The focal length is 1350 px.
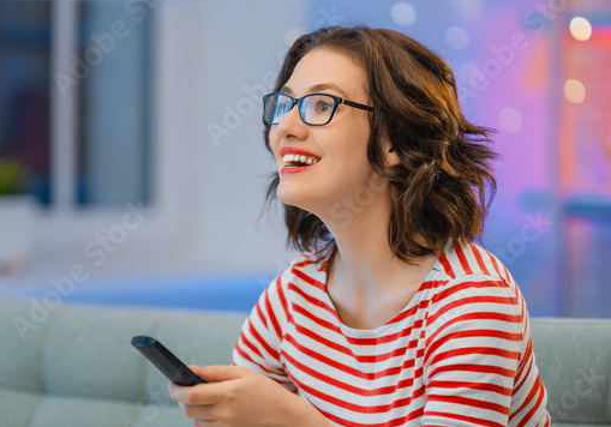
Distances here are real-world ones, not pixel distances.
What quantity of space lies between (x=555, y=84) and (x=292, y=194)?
5.62 ft

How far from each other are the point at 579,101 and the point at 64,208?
69.5 inches

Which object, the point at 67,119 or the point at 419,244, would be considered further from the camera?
the point at 67,119

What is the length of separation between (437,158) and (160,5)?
2.85 m

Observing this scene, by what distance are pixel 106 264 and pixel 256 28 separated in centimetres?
86

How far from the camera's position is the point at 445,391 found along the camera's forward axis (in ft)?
4.64

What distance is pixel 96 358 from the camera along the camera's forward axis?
2063 mm

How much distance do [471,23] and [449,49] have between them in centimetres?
9

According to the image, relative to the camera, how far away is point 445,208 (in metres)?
1.55

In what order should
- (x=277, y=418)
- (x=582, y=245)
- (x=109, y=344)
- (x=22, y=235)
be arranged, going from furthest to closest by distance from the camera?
(x=22, y=235) > (x=582, y=245) > (x=109, y=344) > (x=277, y=418)

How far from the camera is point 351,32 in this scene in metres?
1.61

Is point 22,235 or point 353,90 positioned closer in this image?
point 353,90

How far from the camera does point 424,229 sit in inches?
61.3

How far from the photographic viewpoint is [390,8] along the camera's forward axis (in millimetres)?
3596

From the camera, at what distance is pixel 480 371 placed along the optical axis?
142 cm

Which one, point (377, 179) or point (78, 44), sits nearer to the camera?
point (377, 179)

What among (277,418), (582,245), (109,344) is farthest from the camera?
(582,245)

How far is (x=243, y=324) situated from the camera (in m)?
1.91

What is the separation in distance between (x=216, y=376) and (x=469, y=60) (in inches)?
87.6

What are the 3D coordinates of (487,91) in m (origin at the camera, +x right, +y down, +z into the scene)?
(0.44, -0.30, 3.38)

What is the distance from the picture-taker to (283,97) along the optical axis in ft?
5.22

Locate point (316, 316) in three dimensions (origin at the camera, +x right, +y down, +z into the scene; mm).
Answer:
(13, 122, 1612)

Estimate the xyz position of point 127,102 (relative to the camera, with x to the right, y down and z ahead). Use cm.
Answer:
(-56, -35, 429)
